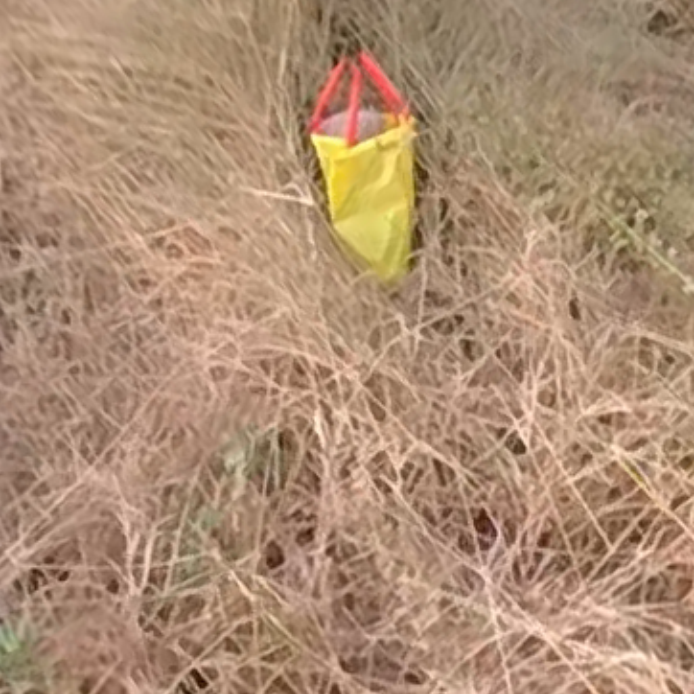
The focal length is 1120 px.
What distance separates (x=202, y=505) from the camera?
1152 mm

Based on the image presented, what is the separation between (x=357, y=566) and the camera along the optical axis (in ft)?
3.516

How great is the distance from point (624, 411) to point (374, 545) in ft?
1.041

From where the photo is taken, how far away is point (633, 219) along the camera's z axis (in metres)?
1.401

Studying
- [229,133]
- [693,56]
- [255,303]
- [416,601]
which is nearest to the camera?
[416,601]

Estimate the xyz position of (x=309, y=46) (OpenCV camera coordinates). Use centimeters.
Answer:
(-5.6, -45.5, 168.5)

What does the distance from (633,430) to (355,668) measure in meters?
0.390

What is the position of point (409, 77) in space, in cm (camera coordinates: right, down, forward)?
(9.7, -41.9, 172.1)

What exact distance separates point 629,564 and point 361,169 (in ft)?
2.315

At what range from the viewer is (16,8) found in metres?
2.028

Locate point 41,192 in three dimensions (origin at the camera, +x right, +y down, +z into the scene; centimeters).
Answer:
(-43.8, -22.4, 164.7)

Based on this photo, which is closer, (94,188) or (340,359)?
(340,359)

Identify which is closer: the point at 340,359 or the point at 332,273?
the point at 340,359

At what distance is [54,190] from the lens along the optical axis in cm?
164.6

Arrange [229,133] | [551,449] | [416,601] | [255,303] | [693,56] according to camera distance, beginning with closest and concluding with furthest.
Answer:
1. [416,601]
2. [551,449]
3. [255,303]
4. [229,133]
5. [693,56]

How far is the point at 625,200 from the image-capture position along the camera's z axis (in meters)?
1.398

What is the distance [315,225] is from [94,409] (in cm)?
34.4

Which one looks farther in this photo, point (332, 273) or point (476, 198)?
point (476, 198)

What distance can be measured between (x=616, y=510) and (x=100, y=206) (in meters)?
0.861

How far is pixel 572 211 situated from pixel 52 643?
79.4 cm

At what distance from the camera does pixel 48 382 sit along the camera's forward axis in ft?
4.834

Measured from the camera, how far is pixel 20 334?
1531mm

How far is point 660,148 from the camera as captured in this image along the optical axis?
1389mm
